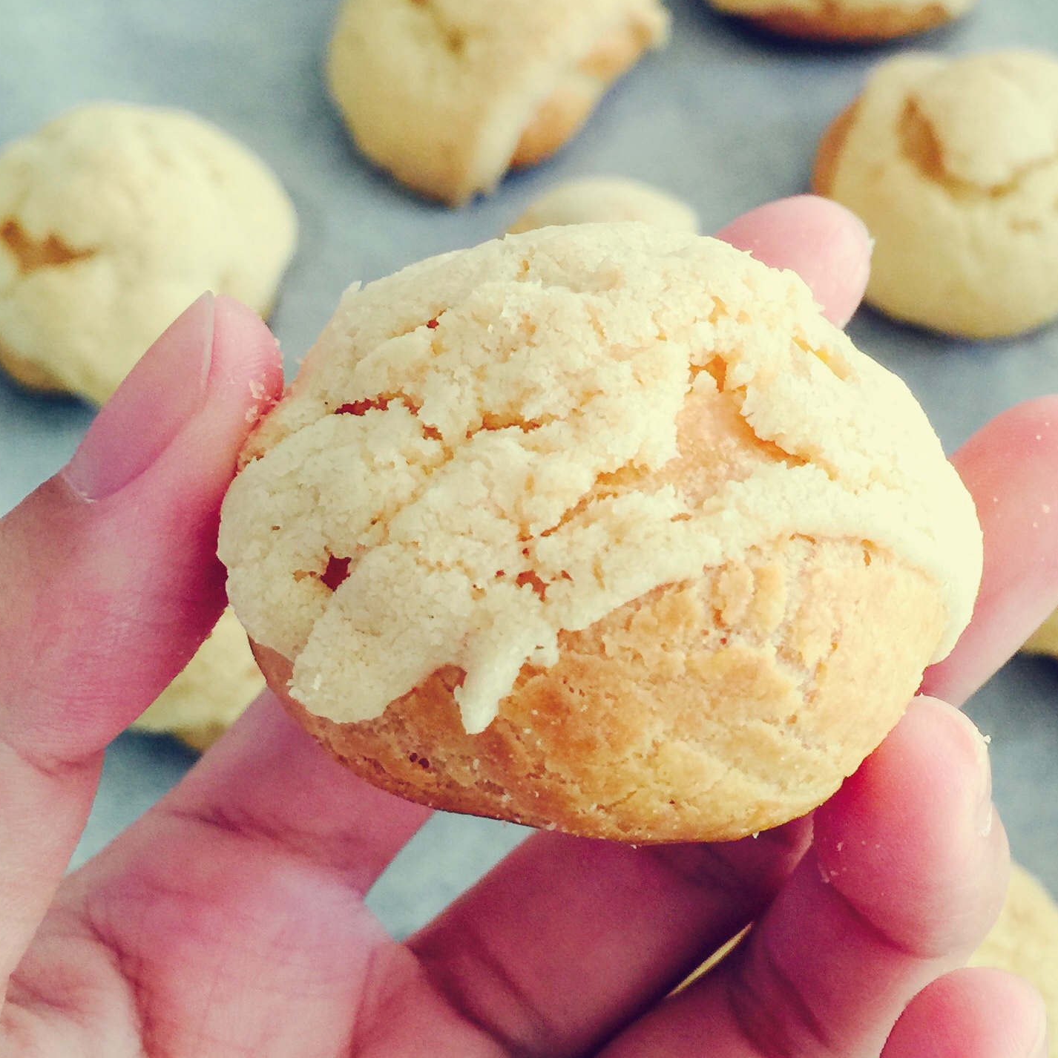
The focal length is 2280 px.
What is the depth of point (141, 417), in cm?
18.6
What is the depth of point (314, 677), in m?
0.18
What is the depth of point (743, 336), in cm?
18.4
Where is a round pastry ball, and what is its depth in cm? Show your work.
Position in the image: (599, 539)
Edge pixels: (228, 501), (974, 572)
Size in pixels = sqrt((974 - 228)^2 + (572 - 501)^2) = 749 px
True size: about 5.9 cm
Distance = focal length * true size / size in pixels = 2280 * 5.9 / 749 = 18.0 cm
